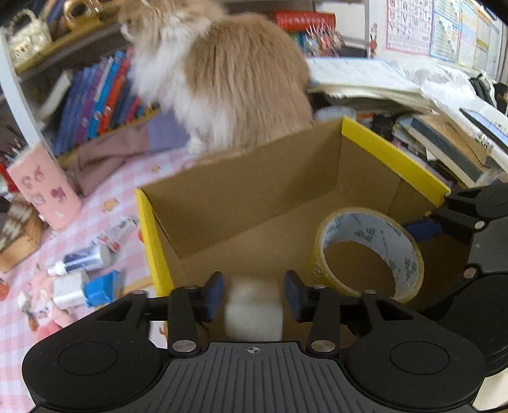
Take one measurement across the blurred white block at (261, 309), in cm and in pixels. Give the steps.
Physical span ≈ 6.2 cm
Opposite edges: (224, 309), (283, 309)
Span in the image = 283 − 224 = 59 px
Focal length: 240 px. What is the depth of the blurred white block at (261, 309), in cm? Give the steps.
Depth = focal length × physical span / span in the image = 240 × 6.2 / 59 = 25.2 cm
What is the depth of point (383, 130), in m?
0.399
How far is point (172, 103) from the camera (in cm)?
34.3
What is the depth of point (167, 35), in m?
0.245
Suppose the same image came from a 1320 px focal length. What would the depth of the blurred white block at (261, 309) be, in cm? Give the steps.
Depth = focal length × physical span / span in the image = 1320 × 6.2 / 59 = 138.7 cm
